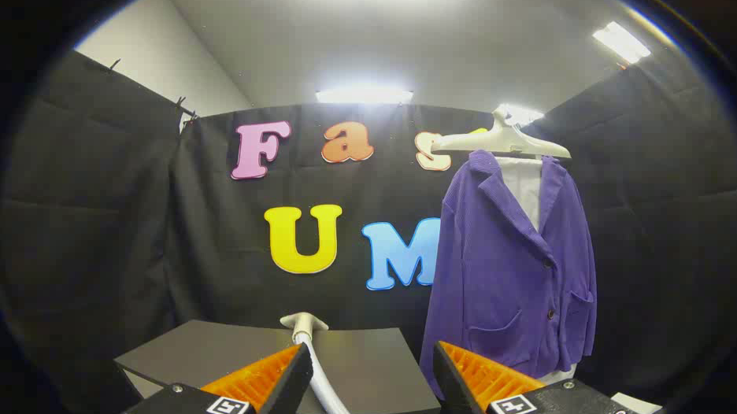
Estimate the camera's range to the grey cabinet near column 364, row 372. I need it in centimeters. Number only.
30.8
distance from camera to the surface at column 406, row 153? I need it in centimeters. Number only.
112.7
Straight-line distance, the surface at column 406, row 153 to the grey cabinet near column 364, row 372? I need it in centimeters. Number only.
100.7
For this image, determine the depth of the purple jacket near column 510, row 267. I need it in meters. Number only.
0.427
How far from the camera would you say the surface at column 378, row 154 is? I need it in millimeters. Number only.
1118
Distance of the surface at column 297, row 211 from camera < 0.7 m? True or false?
False
